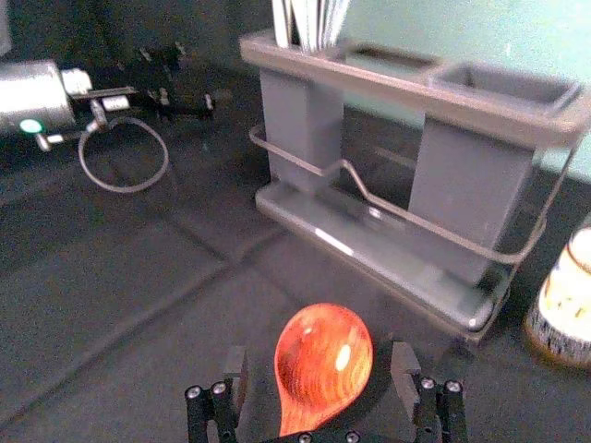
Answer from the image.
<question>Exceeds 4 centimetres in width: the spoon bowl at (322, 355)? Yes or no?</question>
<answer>yes</answer>
